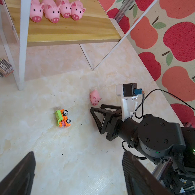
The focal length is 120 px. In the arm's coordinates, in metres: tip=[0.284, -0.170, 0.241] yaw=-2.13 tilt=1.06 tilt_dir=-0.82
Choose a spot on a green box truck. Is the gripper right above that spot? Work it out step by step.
Green box truck: at (2, 69)
Where the gripper would land: (37, 162)
Gap right in the image ~ -0.119 m
Gap up in the image ~ 0.185 m
Image right, in the arm's axes = (cos(yaw), sin(yaw)) = (cos(-2.13), sin(-2.13)) = (-0.531, -0.848)
Image up, in the arm's axes = (-sin(yaw), cos(yaw)) = (0.848, -0.531)
Move = gap right * image right + gap up * image up = -0.119 * (-0.531, -0.848) + 0.185 * (0.848, -0.531) = (0.220, 0.003) m
New position = tip + move = (0.284, -0.170) + (0.220, 0.003) = (0.504, -0.167) m
Length of the move = sqrt(0.220**2 + 0.003**2) = 0.220 m
Lined up (within 0.02 m)? 0.220 >= 0.02, so no
